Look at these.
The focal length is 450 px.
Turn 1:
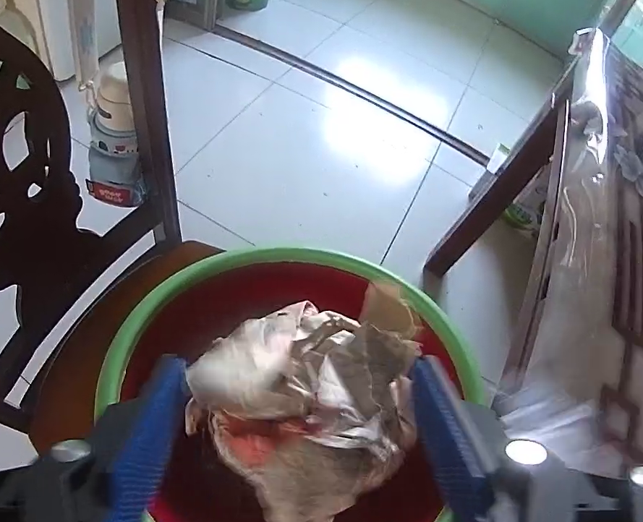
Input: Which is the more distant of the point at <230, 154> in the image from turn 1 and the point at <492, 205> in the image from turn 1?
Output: The point at <230, 154> in the image from turn 1.
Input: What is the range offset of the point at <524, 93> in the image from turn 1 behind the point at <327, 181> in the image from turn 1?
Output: 0.56 meters.
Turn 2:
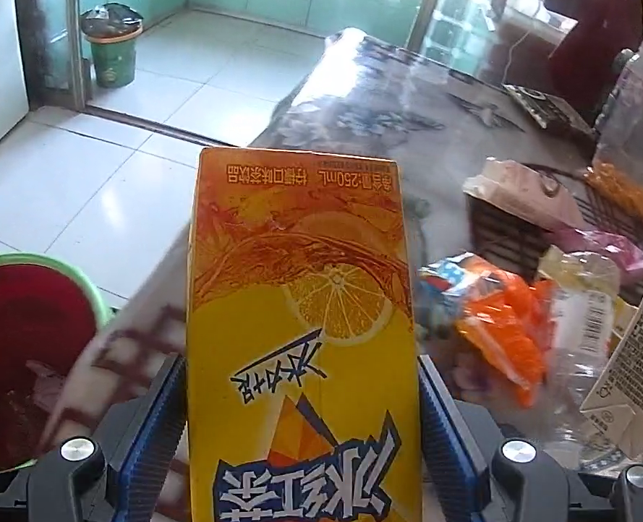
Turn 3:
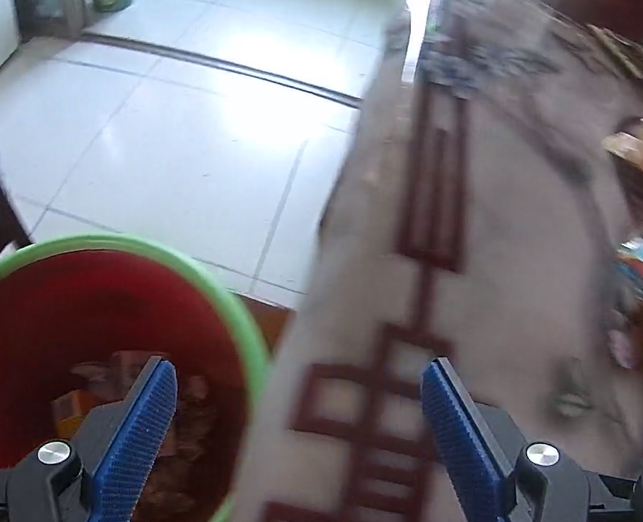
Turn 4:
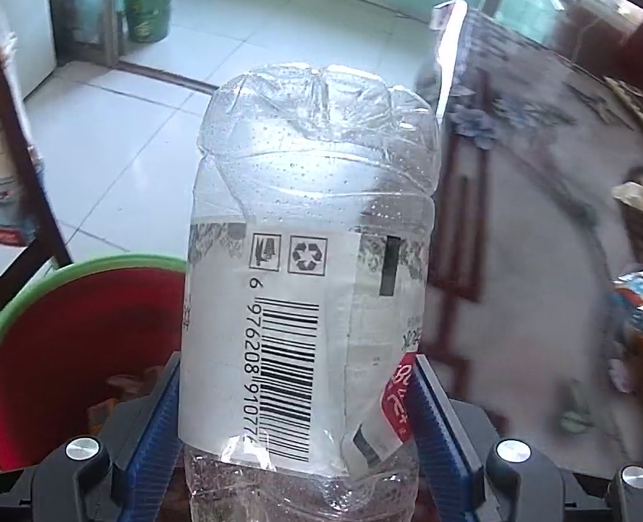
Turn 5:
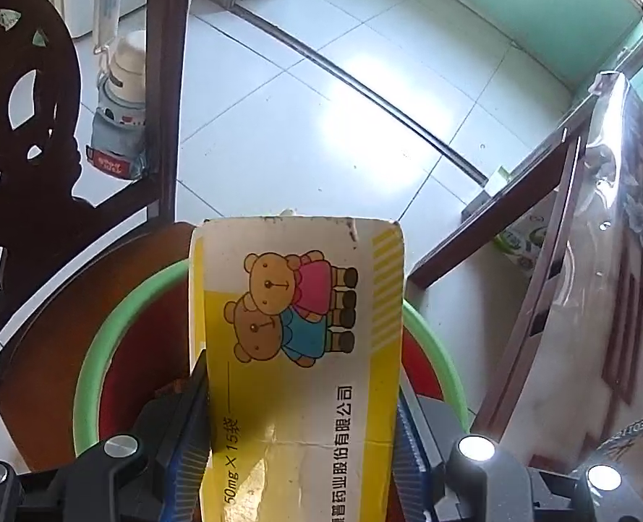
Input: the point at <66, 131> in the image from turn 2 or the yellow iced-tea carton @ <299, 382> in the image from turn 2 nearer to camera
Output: Looks like the yellow iced-tea carton @ <299, 382> in the image from turn 2.
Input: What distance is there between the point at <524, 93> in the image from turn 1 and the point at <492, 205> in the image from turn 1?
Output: Just about 1.23 meters.
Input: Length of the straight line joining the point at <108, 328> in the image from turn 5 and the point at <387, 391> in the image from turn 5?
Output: My estimate is 0.20 meters.
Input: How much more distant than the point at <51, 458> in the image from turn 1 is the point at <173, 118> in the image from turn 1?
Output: My estimate is 1.16 meters.
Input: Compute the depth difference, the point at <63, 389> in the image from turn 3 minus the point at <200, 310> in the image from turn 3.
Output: My estimate is 0.08 meters.
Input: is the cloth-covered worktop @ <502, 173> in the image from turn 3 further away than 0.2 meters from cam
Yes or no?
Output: yes
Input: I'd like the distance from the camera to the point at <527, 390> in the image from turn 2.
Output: Somewhere near 0.31 meters.
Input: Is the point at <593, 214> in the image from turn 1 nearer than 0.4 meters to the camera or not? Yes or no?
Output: yes
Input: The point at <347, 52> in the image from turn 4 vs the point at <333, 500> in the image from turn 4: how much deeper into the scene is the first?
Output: The point at <347, 52> in the image from turn 4 is farther by 1.79 meters.
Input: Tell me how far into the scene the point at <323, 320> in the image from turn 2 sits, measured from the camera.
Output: It's roughly 0.10 meters from the lens.
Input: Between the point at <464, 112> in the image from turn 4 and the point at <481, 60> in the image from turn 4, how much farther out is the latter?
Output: That's about 0.09 meters.
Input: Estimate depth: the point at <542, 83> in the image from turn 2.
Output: The depth is 1.06 meters.
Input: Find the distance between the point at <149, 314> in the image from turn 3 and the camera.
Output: The depth is 0.35 meters.
